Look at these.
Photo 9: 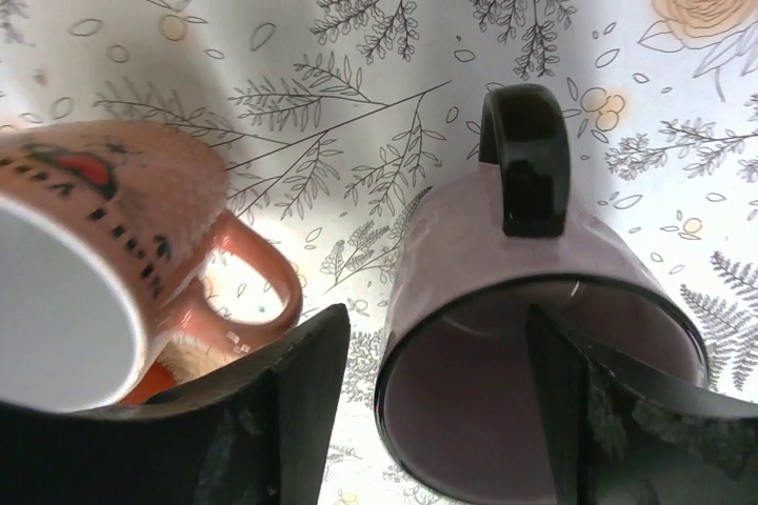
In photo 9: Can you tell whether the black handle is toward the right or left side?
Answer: Right.
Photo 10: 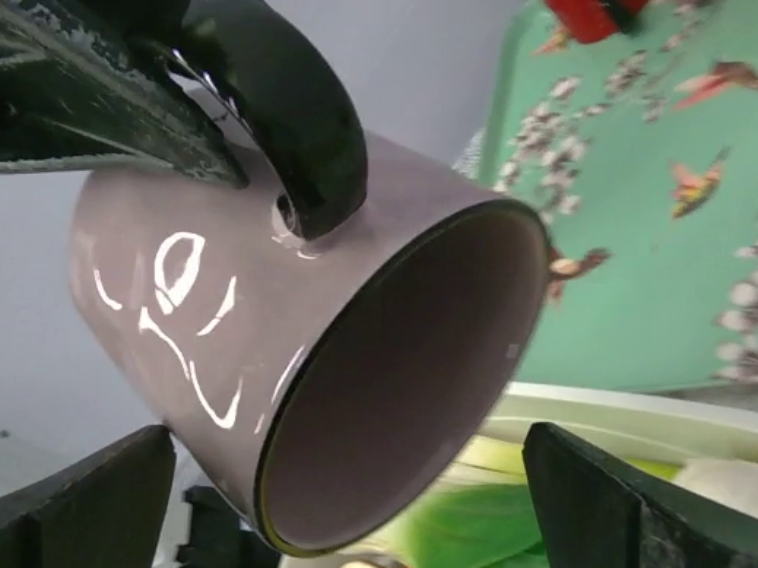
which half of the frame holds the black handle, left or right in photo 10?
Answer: Left.
